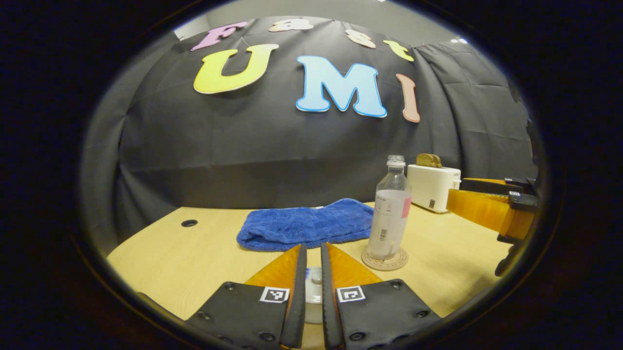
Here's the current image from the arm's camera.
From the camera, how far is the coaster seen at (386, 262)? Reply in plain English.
Seen from the camera, the coaster seen at (386, 262) lies at a depth of 222mm.
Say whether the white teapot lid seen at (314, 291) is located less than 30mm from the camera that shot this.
No
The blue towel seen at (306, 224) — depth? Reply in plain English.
The camera is separated from the blue towel seen at (306, 224) by 357mm.
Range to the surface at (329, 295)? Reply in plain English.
The z-distance from the camera to the surface at (329, 295) is 62mm.
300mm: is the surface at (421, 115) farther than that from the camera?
Yes
